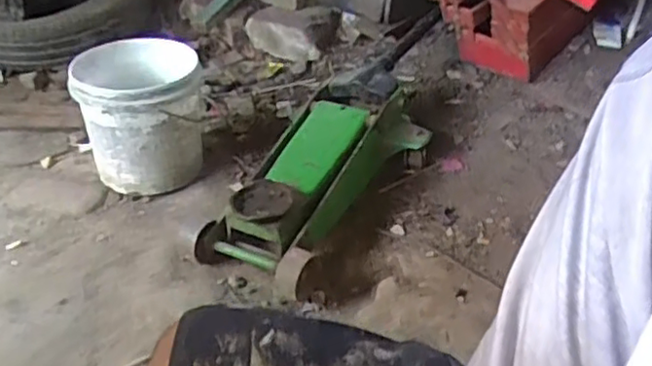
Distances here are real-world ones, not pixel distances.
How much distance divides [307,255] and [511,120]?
58.0 centimetres

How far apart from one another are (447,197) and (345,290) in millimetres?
295

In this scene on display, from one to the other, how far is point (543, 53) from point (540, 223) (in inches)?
48.21

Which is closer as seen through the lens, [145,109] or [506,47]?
[145,109]

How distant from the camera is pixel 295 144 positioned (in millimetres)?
1292

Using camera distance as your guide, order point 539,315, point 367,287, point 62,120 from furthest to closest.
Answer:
1. point 62,120
2. point 367,287
3. point 539,315

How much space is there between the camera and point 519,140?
1.416 m

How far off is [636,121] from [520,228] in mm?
1045

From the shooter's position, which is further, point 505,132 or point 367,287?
point 505,132

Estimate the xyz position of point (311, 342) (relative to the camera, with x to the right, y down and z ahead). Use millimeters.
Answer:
(-10, 113, 476)

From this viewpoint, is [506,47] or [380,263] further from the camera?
[506,47]

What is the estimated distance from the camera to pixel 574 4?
1.414 m

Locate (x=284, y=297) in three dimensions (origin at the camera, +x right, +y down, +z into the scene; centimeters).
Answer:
(-6.9, 19.2, 112.1)

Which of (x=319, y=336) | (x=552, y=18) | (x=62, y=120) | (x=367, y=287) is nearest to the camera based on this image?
(x=319, y=336)

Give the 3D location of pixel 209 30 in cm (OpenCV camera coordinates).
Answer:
(-30.7, -40.2, 176.5)

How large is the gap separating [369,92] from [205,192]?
391 millimetres

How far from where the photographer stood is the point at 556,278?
298 mm

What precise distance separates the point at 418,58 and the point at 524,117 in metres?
0.303

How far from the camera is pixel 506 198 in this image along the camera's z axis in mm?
1300

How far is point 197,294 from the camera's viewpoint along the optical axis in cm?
120.0

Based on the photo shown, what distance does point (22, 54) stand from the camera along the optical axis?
1809 millimetres

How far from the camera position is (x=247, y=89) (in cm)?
166.8

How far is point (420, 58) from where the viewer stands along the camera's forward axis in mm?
1606
